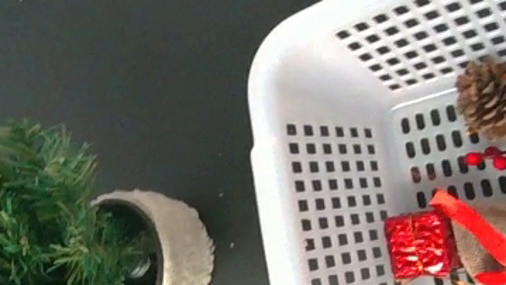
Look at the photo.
If a marble started at the small red gift box at x=420, y=243 and rolled straight toward the right edge of the photo, would it cross the photo's centre line? Return JSON.
Answer:
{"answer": "no"}
If this image were projected onto a see-through screen, is the pine cone on the left or right for viewers on the projector's side? Return JSON.
Answer:
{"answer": "right"}
Should the camera pan left to bring the pine cone to the centre of the shot? Return JSON.
Answer:
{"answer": "no"}
